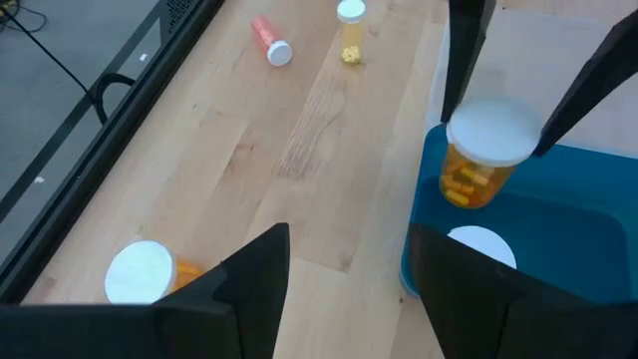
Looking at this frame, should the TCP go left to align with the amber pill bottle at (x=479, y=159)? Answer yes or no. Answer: no
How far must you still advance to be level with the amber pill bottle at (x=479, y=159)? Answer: Something like 0.062 m.
